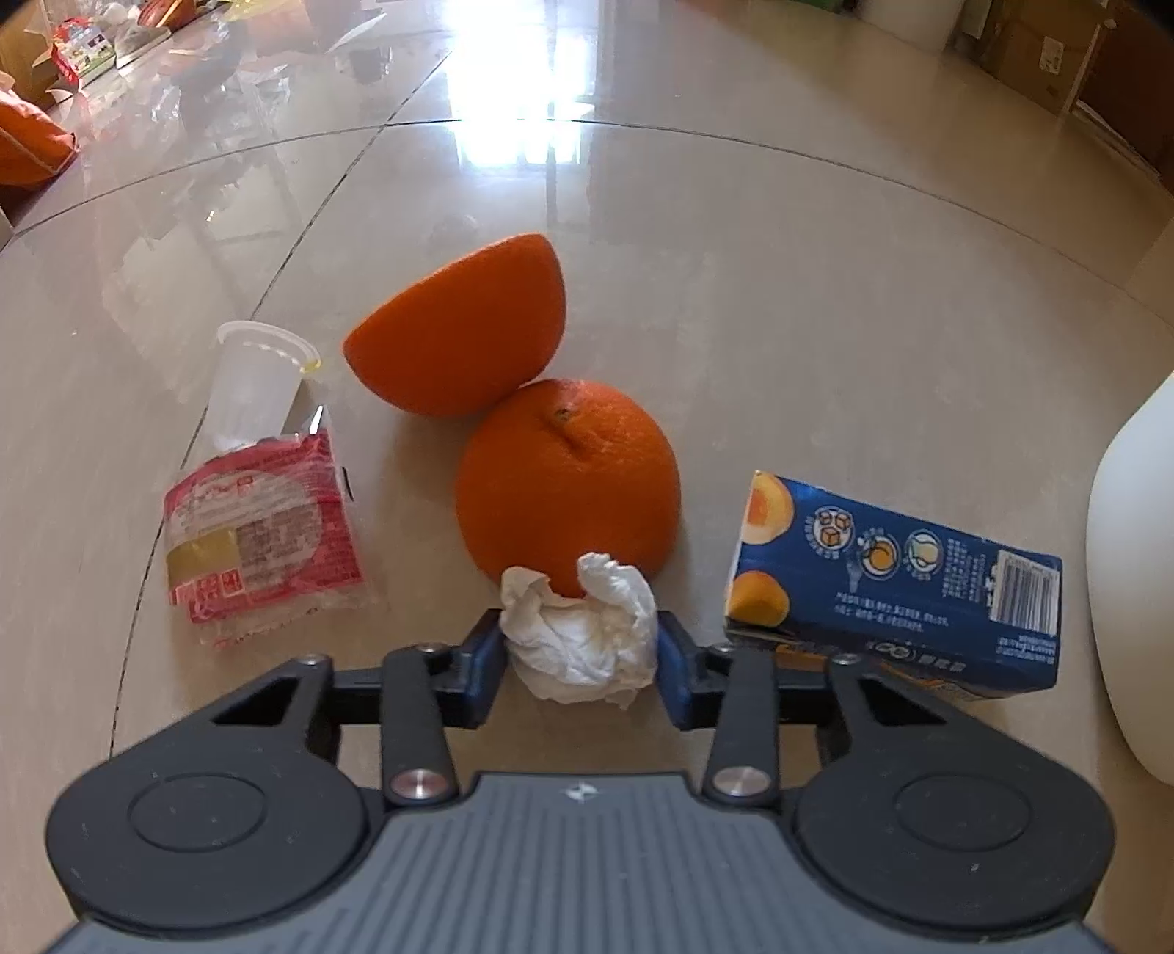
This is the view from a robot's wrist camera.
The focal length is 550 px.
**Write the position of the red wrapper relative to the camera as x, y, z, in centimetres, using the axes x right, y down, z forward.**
(-10.4, 1.5, 15.1)

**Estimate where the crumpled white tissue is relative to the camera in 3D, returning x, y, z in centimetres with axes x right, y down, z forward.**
(-0.1, 3.6, 13.2)

